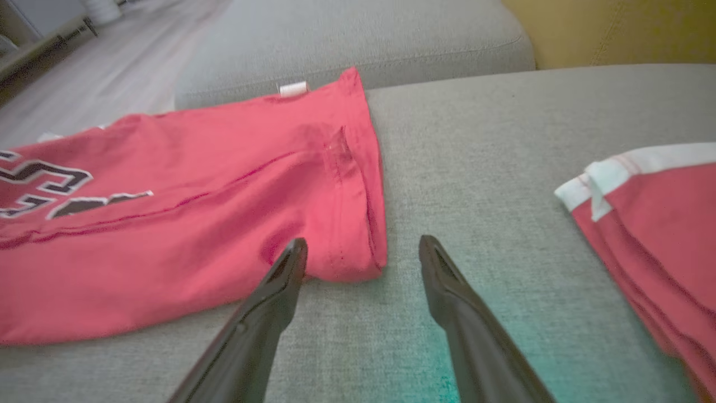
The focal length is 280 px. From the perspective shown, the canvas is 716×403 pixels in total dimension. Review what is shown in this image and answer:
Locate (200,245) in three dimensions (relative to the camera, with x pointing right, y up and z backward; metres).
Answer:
(-0.076, -0.011, -0.131)

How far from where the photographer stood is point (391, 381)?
9.8 cm

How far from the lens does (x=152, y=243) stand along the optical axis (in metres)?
0.136

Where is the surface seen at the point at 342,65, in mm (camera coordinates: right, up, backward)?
(-22, 208, -362)

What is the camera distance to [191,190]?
161 mm

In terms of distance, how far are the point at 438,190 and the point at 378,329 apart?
0.264ft

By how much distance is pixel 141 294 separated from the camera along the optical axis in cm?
12.2

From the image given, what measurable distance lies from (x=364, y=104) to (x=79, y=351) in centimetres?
21.5

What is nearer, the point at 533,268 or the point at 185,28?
the point at 533,268

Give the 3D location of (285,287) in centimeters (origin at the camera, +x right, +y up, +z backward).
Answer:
(-2.2, -2.0, -8.4)

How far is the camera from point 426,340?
4.10 inches

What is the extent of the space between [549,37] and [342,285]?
0.468m

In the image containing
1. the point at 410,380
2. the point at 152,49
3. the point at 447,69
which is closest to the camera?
the point at 410,380

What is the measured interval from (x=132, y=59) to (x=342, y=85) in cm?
198.7

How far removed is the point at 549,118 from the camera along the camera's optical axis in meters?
0.184

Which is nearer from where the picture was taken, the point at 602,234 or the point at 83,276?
the point at 602,234

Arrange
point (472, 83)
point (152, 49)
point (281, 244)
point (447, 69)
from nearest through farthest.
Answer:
1. point (281, 244)
2. point (472, 83)
3. point (447, 69)
4. point (152, 49)

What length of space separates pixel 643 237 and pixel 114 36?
2.962 meters

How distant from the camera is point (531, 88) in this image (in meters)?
0.218

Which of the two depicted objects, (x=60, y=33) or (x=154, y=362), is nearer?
(x=154, y=362)

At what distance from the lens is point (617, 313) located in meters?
0.102

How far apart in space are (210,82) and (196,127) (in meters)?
0.205

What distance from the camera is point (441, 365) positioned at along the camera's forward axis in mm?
99
